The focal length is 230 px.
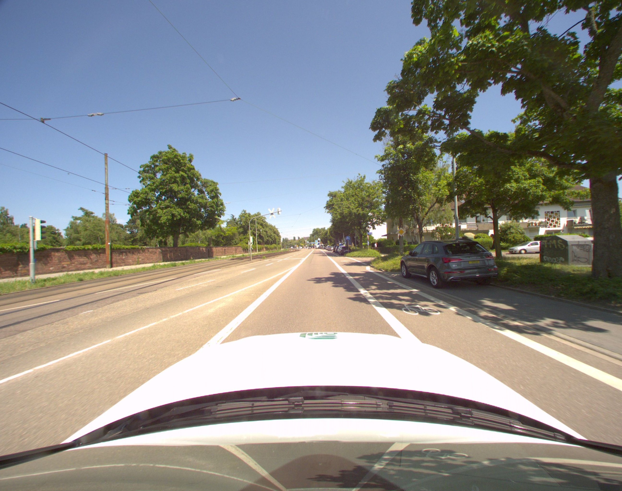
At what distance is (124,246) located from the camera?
2455cm

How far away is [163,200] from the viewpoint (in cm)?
3110

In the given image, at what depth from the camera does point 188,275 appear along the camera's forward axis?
15.2 m

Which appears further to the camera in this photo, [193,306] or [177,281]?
[177,281]

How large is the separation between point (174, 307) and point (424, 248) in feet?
28.9

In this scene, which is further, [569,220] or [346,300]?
[569,220]

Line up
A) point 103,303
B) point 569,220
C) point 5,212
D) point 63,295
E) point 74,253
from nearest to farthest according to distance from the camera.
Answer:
1. point 103,303
2. point 63,295
3. point 74,253
4. point 569,220
5. point 5,212

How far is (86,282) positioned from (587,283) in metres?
21.1

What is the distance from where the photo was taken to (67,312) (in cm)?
655

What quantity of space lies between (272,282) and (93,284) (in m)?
9.85

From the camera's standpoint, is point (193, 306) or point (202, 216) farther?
point (202, 216)

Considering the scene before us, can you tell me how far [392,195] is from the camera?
1650 centimetres

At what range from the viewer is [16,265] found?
51.6ft

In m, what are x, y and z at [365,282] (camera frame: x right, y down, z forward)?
(2.13, 1.60, 9.89)

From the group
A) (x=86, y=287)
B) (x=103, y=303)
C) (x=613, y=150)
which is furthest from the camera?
(x=86, y=287)

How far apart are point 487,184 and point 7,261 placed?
1148 inches

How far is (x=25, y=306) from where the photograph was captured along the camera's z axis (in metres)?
7.58

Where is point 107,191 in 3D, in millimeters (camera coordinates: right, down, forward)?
(-19663, -4889, 22009)

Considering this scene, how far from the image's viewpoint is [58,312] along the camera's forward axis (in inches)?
259

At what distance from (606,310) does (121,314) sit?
1093 centimetres

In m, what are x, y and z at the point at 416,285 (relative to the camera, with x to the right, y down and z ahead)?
(3.90, 1.57, 8.97)

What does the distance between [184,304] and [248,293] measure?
1907 millimetres

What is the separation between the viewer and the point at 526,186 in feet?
46.3
